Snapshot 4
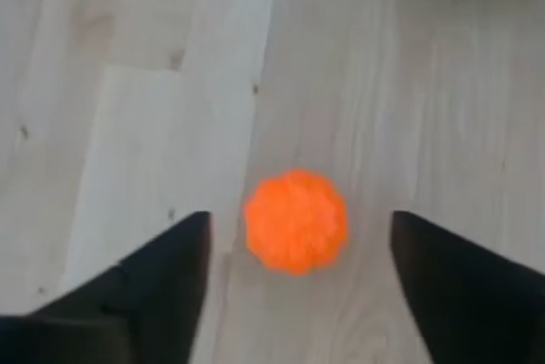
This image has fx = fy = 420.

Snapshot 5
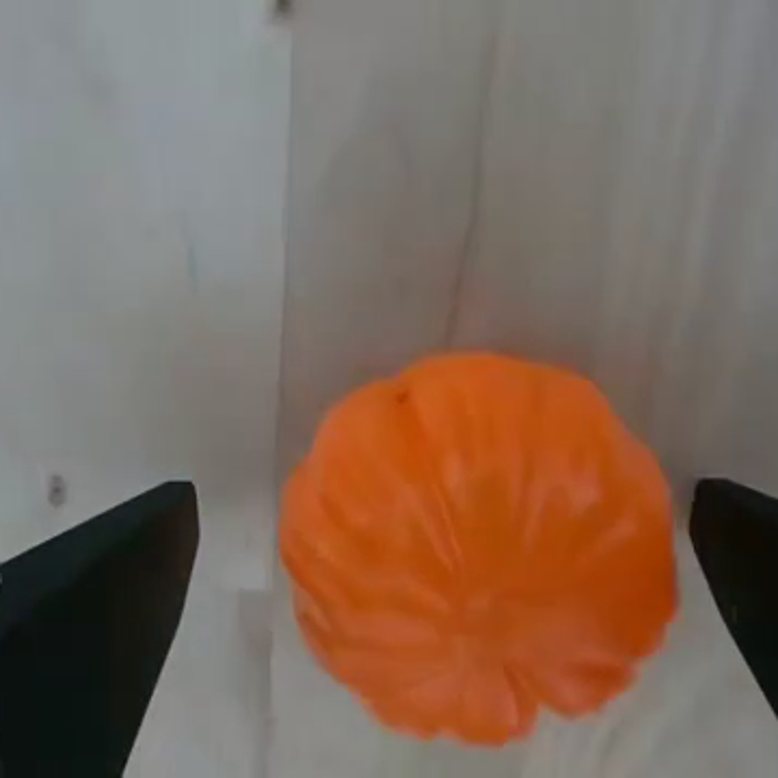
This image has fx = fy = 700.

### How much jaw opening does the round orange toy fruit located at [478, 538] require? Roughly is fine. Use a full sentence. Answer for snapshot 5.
From the image, the width of the round orange toy fruit located at [478, 538] is estimated at 2 inches.

